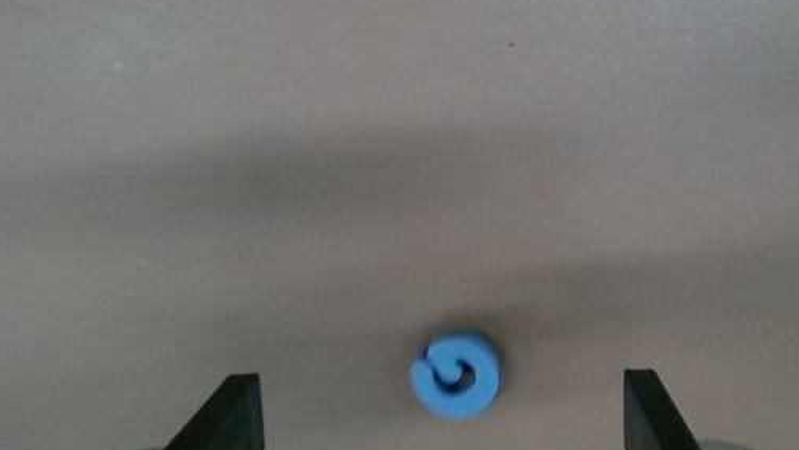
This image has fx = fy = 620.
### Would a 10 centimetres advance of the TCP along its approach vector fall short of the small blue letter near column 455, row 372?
no

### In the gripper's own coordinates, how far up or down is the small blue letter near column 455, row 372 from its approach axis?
down 2.6 centimetres

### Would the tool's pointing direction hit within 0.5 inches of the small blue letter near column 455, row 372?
no

